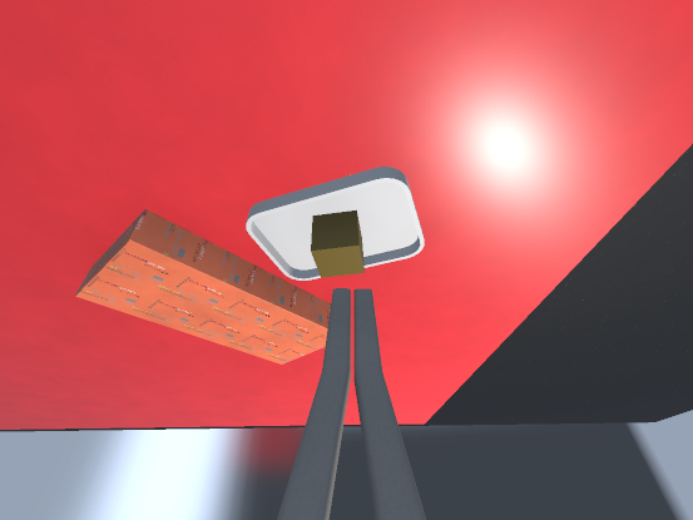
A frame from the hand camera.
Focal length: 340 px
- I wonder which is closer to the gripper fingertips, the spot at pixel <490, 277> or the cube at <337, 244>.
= cube at <337, 244>
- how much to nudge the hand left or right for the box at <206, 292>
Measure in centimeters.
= left 12.9
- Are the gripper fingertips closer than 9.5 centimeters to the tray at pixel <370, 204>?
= no
